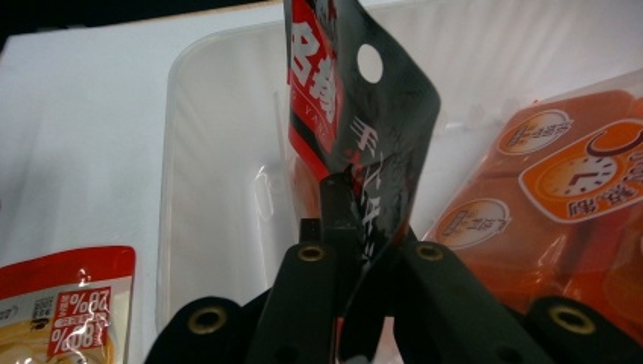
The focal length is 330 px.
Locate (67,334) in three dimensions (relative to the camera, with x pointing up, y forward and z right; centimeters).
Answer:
(-7.3, 15.7, -12.1)

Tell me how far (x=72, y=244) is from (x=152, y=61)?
0.161 meters

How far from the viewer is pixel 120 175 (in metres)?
0.219

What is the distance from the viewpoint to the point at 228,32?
143 millimetres

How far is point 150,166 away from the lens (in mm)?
222

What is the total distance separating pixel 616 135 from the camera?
0.442 feet

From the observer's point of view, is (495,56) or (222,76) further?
(495,56)

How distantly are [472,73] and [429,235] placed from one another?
3.94 inches

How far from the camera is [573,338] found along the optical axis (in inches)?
2.01

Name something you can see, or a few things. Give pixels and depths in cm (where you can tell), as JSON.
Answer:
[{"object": "large orange snack bag", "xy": [546, 190], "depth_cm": 13.6}, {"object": "clear plastic bin", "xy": [213, 152]}]

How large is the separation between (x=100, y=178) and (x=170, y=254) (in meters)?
0.080

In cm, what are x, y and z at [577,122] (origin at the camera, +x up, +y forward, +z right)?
(2.9, 15.8, 12.3)

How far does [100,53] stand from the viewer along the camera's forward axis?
0.930ft

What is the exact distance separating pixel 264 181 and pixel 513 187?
13.9cm

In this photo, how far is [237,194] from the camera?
208mm

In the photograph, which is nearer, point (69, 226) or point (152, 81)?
point (69, 226)

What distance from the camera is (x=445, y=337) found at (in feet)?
0.172

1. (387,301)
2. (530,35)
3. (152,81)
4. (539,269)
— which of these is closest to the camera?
(387,301)
